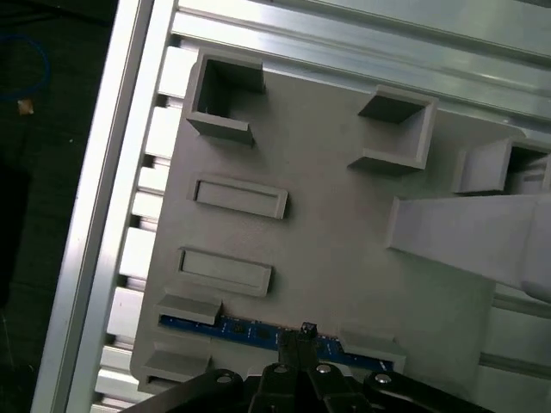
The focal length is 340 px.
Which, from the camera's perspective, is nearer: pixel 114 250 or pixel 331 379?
pixel 331 379

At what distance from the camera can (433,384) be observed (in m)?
0.22

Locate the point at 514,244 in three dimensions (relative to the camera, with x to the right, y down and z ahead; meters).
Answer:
(0.068, 0.010, 0.096)

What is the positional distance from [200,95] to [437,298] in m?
0.19

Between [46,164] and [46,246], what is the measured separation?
0.829 feet

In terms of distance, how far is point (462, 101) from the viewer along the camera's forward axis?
0.22 meters

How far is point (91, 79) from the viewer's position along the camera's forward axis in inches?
40.74

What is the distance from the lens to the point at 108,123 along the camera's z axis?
0.714 ft

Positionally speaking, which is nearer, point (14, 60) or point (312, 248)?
point (312, 248)

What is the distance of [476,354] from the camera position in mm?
216

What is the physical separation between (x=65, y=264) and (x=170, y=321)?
8.6 centimetres

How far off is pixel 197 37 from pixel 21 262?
3.734ft

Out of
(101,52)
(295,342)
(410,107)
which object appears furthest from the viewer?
(101,52)

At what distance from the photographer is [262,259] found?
21.3 centimetres

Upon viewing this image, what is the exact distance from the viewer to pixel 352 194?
21.3 centimetres

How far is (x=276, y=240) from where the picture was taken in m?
0.21

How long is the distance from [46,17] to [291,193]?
1220 millimetres

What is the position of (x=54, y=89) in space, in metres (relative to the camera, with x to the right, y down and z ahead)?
(-0.675, -0.373, 1.037)

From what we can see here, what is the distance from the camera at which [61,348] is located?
220 millimetres

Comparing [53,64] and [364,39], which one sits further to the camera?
[53,64]

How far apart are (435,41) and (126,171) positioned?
0.711ft

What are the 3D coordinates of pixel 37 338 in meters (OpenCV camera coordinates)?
(-0.739, 0.398, 1.051)

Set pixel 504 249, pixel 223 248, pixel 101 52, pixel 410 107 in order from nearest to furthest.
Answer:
1. pixel 504 249
2. pixel 410 107
3. pixel 223 248
4. pixel 101 52
